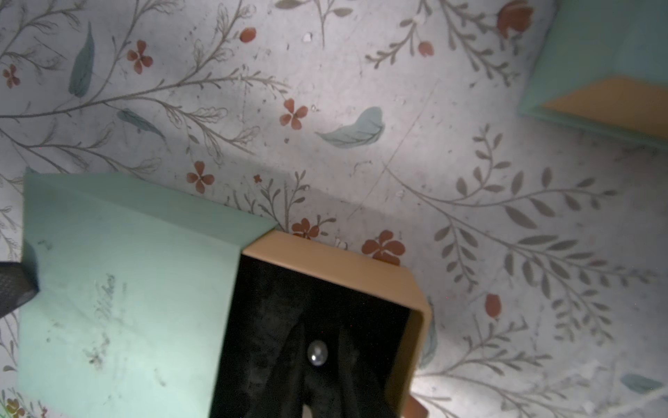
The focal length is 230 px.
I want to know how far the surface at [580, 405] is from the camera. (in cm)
Roughly 9.5 centimeters.
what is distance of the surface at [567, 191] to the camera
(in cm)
Roughly 8.8 centimeters.
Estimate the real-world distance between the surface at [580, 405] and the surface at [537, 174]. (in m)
Roughly 0.089 meters.
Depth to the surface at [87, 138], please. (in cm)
Roughly 12.6 centimeters.
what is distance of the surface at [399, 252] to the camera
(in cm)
Roughly 10.1 centimeters.
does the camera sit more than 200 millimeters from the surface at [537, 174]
Nope.
